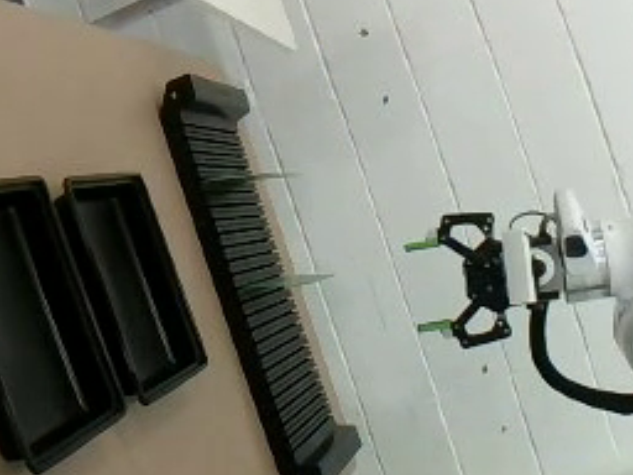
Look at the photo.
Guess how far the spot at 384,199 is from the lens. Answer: 2.17m
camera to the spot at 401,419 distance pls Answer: 2.15m
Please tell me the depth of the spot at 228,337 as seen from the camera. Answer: 0.95m
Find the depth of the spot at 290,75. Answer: 2.23m
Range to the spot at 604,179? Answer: 2.03m
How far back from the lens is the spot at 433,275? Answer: 2.14m
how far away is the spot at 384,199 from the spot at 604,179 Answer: 0.53m
